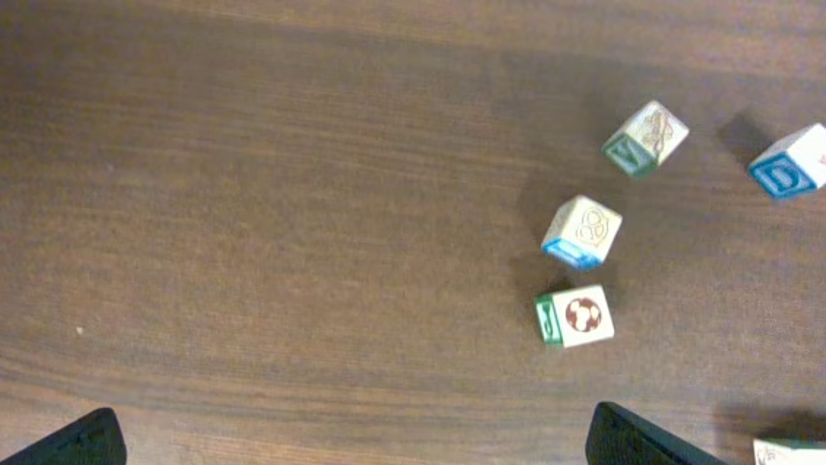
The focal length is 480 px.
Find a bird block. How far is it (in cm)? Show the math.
Pixel: (652, 132)
Edge pixels: (626, 121), (665, 159)
Apparent span = sqrt((665 - 626)^2 + (159 - 121)^2) = 54 px
Physical span: about 3.3 cm
Distance = focal length * physical span / apparent span = 480 * 3.3 / 54 = 29.3 cm
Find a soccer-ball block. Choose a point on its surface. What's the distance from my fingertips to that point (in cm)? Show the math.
Where the fingertips would meet: pixel (354, 432), depth: about 9.5 cm
Soccer-ball block: pixel (573, 315), depth: about 27.3 cm
Forward = object depth - fingertip depth = 27.3 - 9.5 = 17.8 cm
Right of the fingertips: about 12.5 cm
Down from the fingertips: about -0.5 cm
Total distance = sqrt(forward^2 + right^2 + down^2) = sqrt(17.8^2 + 12.5^2 + (-0.5)^2) = 21.8 cm
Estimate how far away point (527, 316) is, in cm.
30.4
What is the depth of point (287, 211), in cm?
31.3
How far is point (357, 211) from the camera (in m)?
0.314
